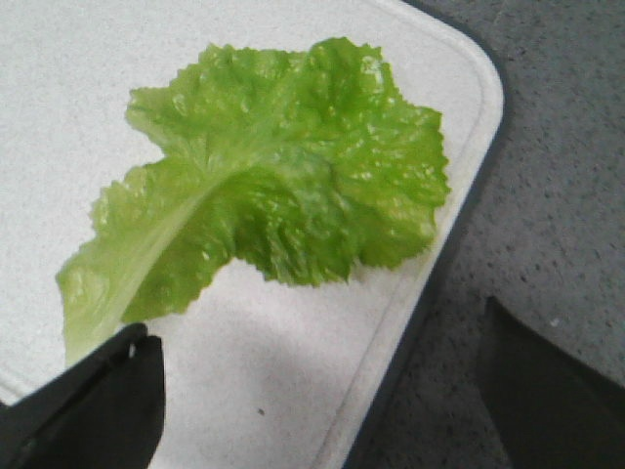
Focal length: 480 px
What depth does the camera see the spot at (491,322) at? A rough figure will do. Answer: Measured from the camera, the spot at (491,322) is 11cm away.
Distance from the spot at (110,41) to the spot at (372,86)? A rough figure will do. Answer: The 3D distance between the spot at (372,86) and the spot at (110,41) comes to 12cm.
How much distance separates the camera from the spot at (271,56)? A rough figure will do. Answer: The distance between the lens and the spot at (271,56) is 22cm.
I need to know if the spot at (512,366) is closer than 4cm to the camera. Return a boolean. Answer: False
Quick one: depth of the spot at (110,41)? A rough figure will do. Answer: In this image, the depth of the spot at (110,41) is roughly 22cm.
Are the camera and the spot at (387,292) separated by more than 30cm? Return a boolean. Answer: False
